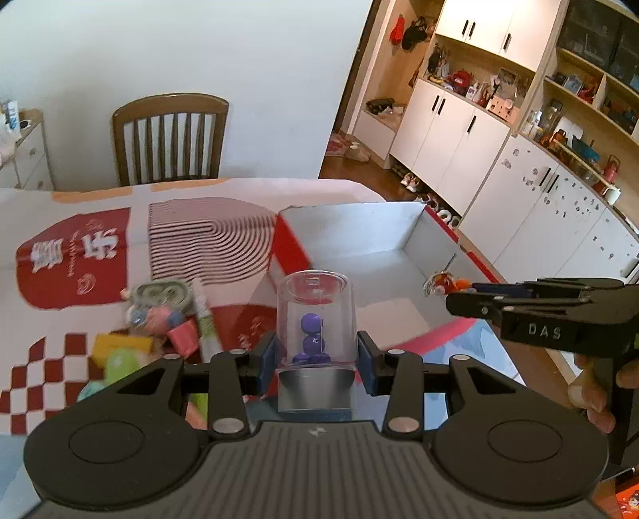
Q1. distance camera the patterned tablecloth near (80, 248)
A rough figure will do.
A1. Approximately 35 centimetres.

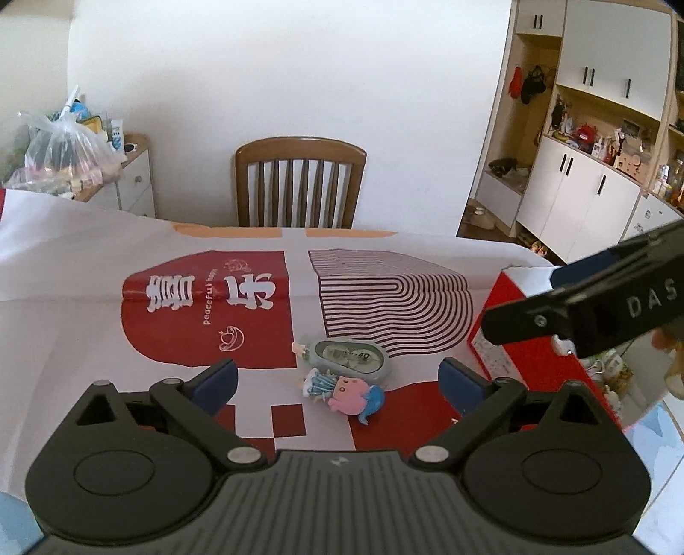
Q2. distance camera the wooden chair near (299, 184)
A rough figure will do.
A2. Approximately 111 centimetres.

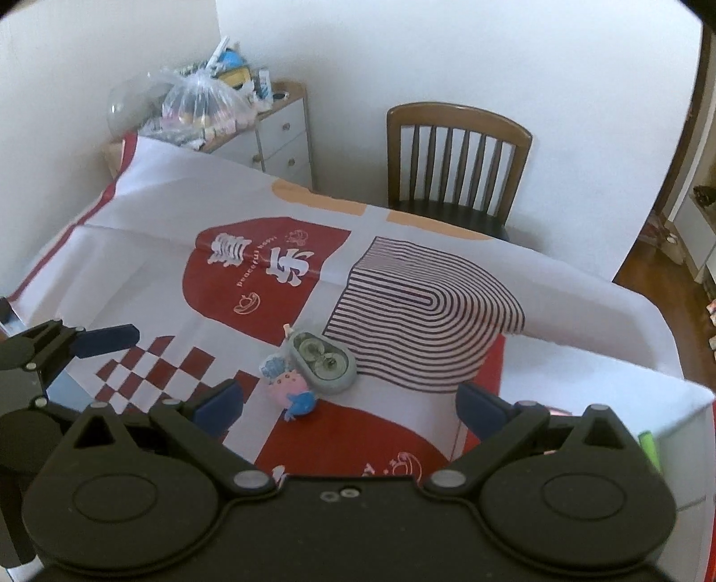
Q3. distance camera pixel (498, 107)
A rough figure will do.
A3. Approximately 80 centimetres.

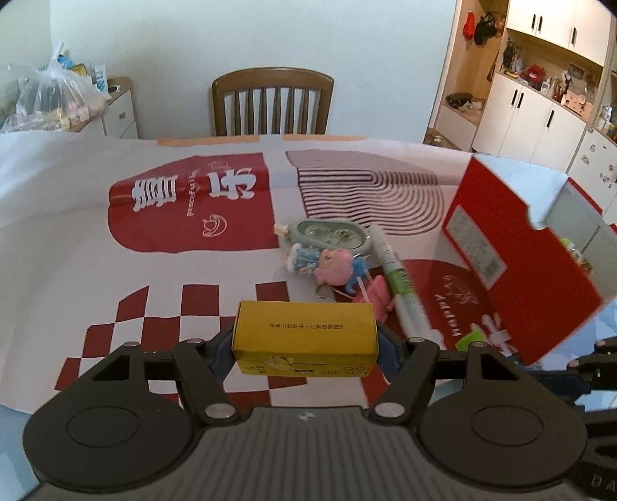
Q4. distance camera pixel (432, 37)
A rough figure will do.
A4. Approximately 86 centimetres.

